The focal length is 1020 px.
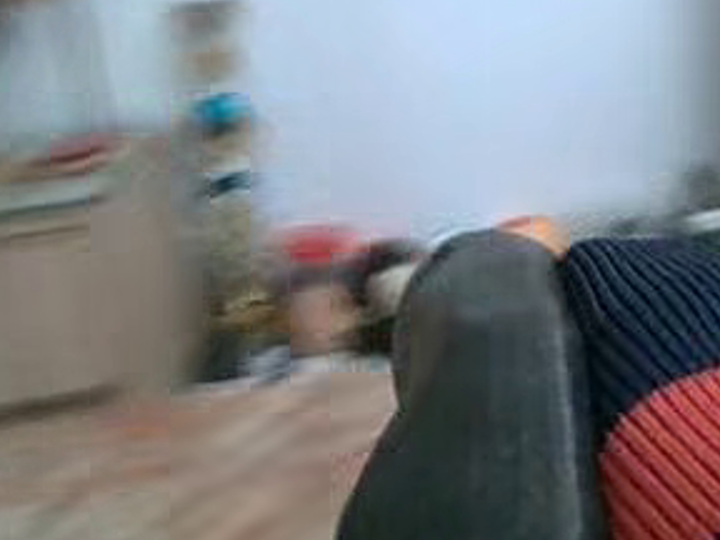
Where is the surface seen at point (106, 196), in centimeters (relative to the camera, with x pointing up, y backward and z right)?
(6.6, -92.2, -21.8)

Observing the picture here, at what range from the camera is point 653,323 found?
0.238 ft

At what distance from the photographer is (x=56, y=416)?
854mm

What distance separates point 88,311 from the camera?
89.2 cm

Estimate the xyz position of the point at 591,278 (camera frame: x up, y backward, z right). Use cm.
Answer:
(-0.1, -8.3, 1.9)

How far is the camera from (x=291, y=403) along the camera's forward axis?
81.2 cm

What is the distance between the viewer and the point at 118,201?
3.157ft

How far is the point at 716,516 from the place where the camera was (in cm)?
6.1

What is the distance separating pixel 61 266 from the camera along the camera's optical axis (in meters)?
0.88

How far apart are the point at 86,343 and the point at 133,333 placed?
0.185ft

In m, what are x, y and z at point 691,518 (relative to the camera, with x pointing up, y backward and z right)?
(-0.015, -0.062, 0.021)

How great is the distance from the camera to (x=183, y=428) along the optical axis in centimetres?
79.6

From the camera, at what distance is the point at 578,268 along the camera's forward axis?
0.09 m

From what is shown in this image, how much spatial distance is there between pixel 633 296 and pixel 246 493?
2.046 feet
